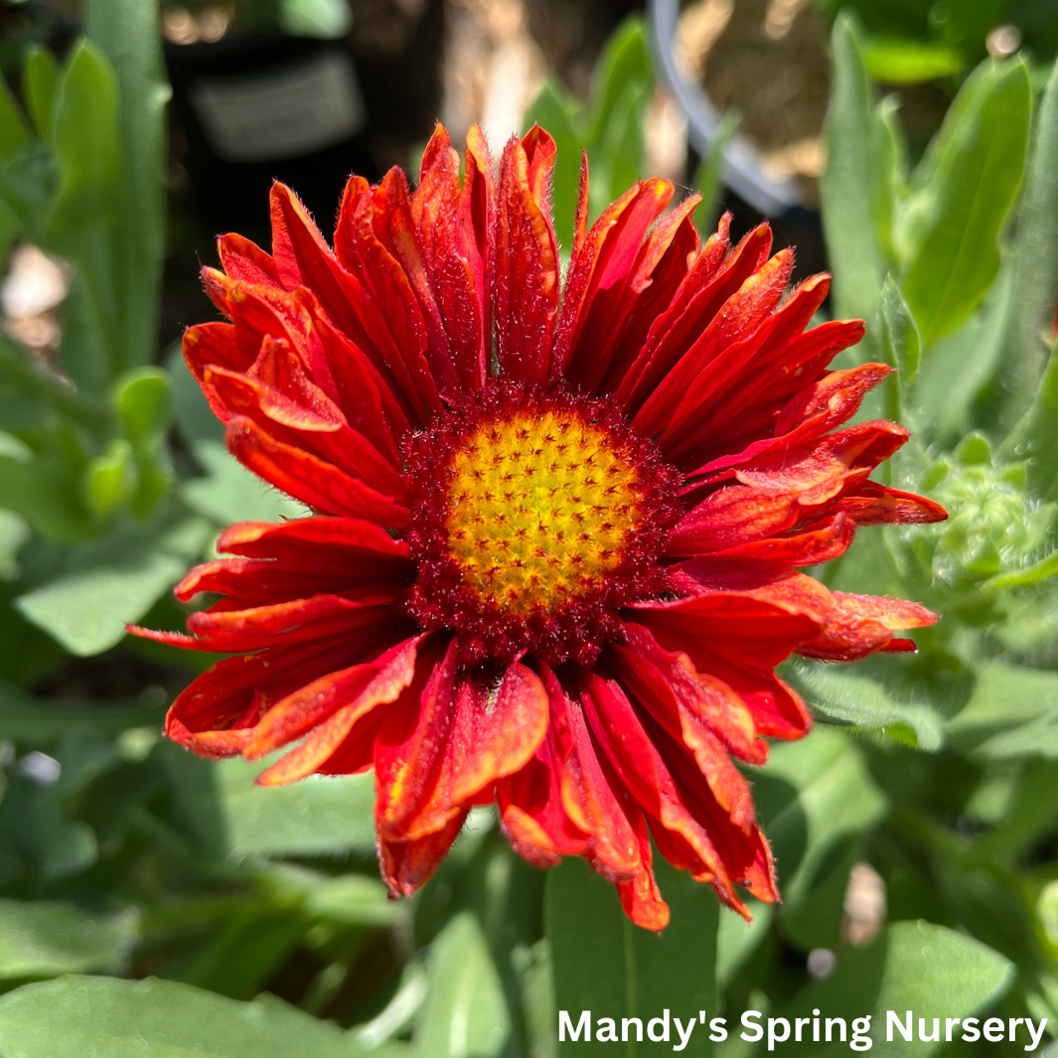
the yellow flower center seen at <539, 510> distance from viewpoint: 15.5 centimeters
the fuzzy flower center seen at <534, 523> observed depth: 15.3 centimeters
the blanket flower bloom seen at <533, 516> depth from viewpoint: 15.4 centimeters
far object the green leaf seen at <90, 190> vs the red petal seen at <525, 259>: the green leaf
camera-to-spot at <729, 333> distance: 14.3 centimeters
less depth (the spot at <862, 765> vs the spot at <419, 462>): the spot at <419, 462>
